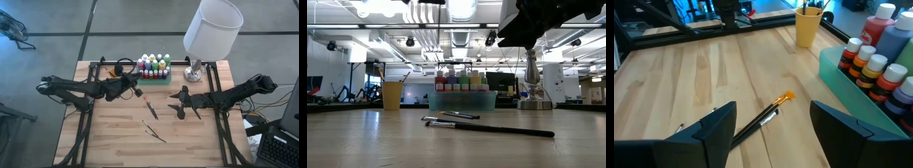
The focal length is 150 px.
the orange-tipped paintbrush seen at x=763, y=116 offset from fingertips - left 0.3 inches, then down 4.7 inches, then forward 6.7 inches
